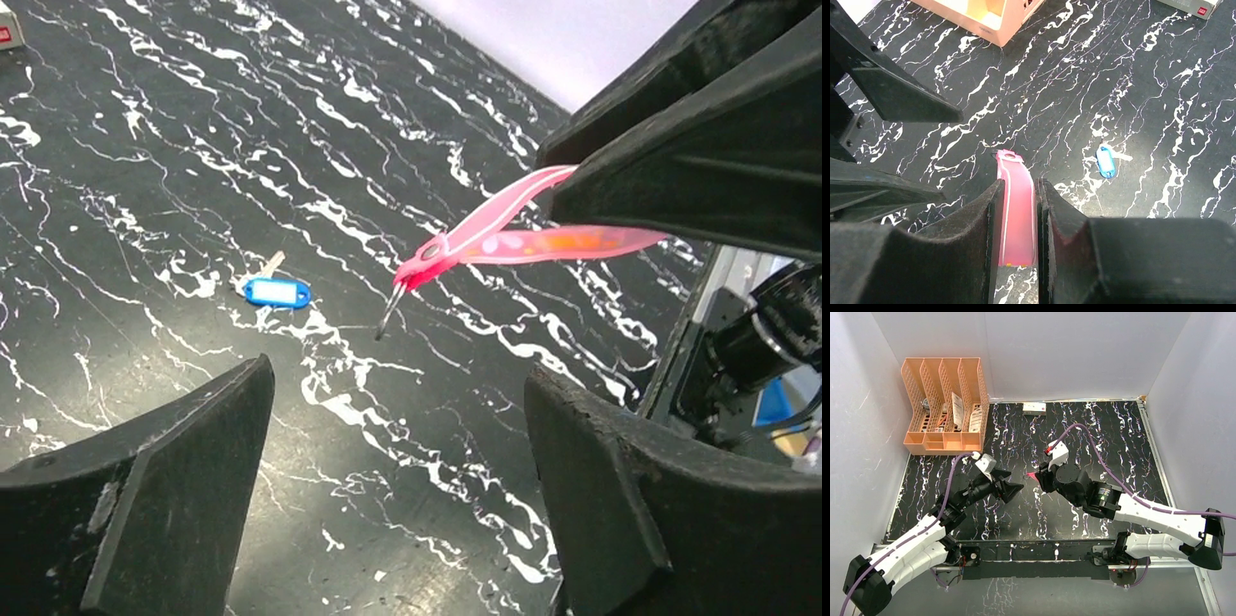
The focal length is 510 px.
The strap at (x=513, y=242) closer than 20 cm to the lens?
[A] Yes [B] No
=> [A] Yes
Where along the depth axis is point (x=223, y=227), counting from the camera?
[A] 19.9 cm [B] 39.7 cm
=> [B] 39.7 cm
closer one? point (x=201, y=117) / point (x=732, y=239)
[A] point (x=201, y=117) [B] point (x=732, y=239)
=> [B] point (x=732, y=239)
